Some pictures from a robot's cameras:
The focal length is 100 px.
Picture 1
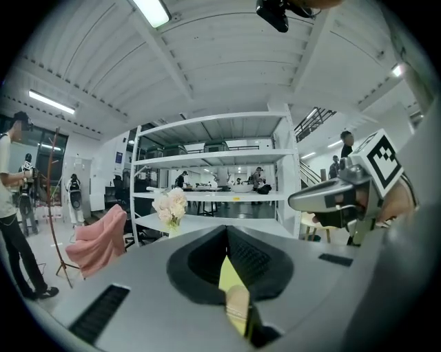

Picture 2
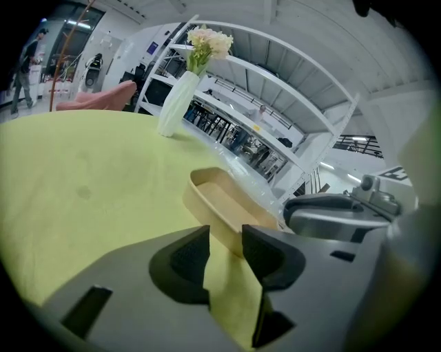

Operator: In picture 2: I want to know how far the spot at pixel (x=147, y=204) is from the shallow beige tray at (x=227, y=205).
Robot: Roughly 0.5 feet
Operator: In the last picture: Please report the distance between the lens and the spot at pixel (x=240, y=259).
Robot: Roughly 0.4 feet
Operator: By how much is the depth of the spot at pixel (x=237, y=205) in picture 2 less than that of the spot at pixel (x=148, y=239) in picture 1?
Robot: 4.2 feet
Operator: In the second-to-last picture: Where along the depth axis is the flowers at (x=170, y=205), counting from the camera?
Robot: Roughly 1.0 feet
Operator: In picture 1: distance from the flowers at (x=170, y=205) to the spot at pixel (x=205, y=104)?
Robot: Roughly 6.6 feet
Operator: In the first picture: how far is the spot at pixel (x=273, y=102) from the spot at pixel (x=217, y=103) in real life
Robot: Roughly 3.3 feet
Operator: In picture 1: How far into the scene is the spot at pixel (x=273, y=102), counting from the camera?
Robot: Roughly 4.8 feet
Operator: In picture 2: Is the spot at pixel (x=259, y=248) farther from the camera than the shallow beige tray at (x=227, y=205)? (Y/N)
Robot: N
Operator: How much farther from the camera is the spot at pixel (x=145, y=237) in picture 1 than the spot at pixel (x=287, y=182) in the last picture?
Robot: 1.0 feet
